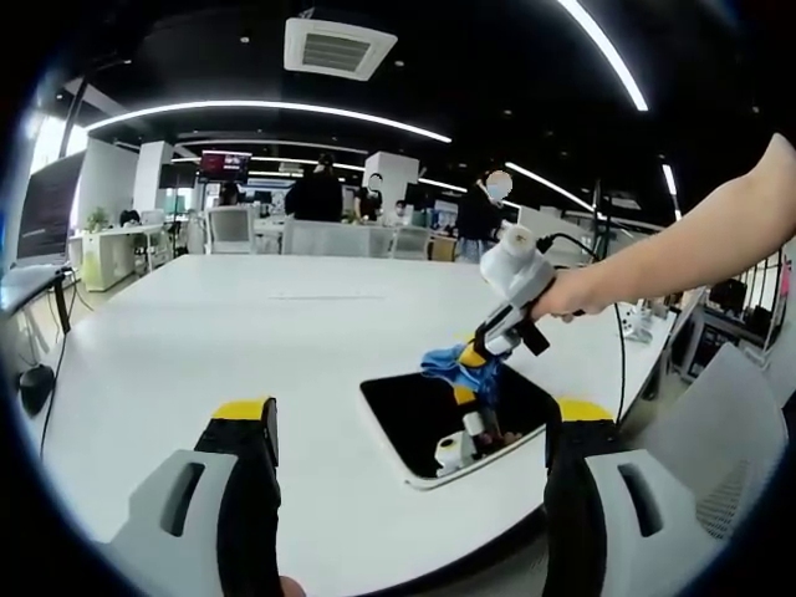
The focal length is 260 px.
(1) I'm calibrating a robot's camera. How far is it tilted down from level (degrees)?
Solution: 17
